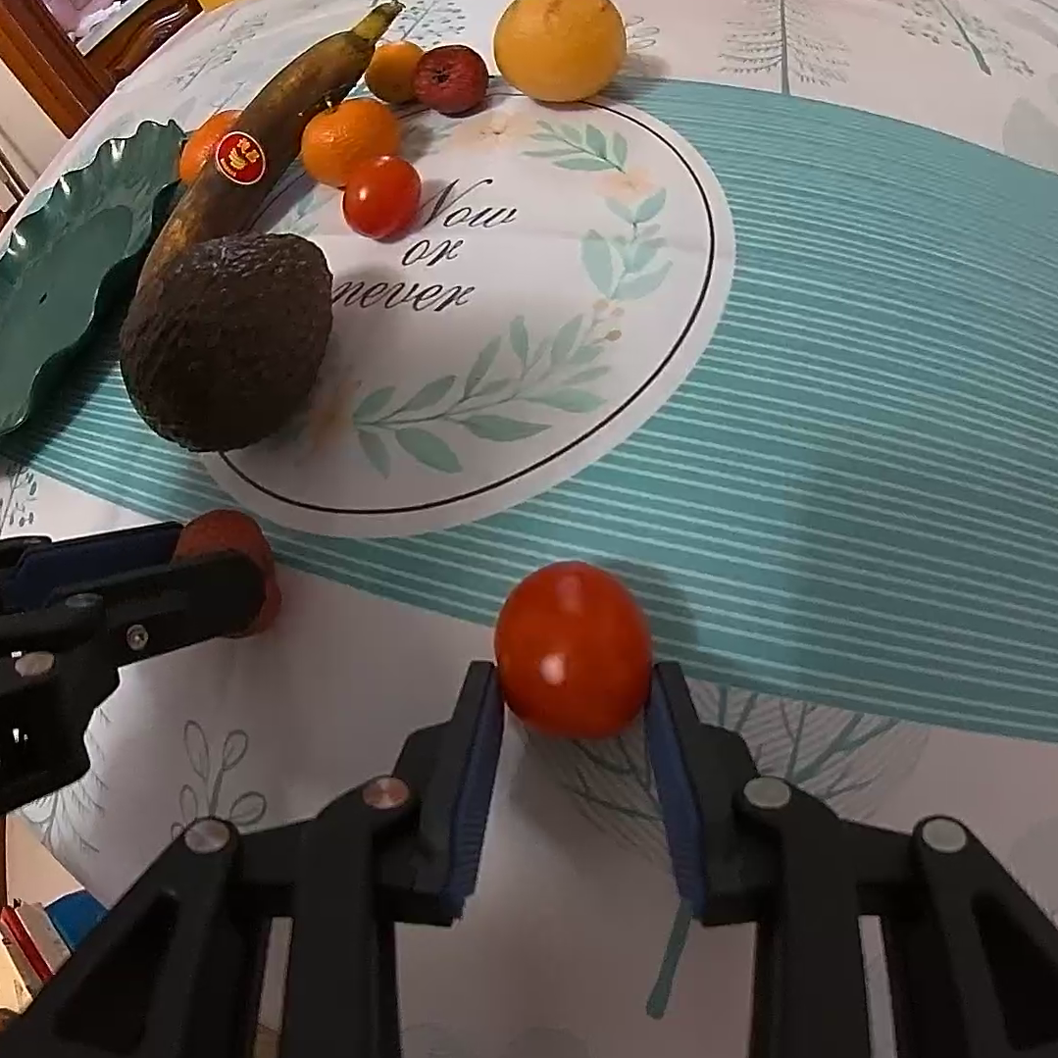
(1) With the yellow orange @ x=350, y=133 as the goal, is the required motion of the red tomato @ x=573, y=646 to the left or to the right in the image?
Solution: Left.
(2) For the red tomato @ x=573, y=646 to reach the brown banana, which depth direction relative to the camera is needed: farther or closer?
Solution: Farther.
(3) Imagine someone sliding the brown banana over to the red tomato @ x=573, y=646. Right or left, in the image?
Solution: Right.
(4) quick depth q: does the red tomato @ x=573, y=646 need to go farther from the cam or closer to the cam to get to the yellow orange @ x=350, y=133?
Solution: Farther.
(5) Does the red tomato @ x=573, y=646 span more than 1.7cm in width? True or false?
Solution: True.
